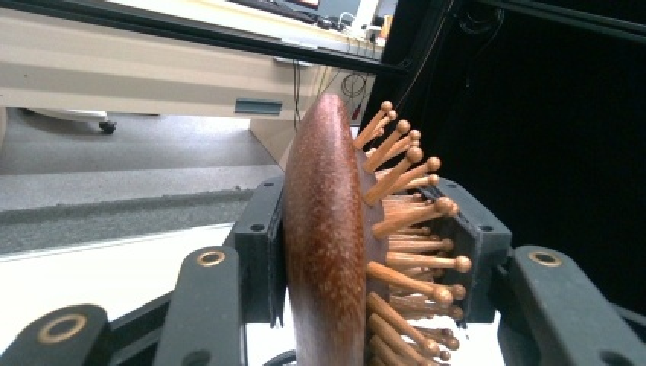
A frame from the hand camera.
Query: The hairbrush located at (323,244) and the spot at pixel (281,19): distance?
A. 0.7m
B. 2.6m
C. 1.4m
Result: C
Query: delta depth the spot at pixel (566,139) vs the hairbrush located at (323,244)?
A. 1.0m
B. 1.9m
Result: A
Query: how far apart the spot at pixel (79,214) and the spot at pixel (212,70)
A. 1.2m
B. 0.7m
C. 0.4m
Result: B
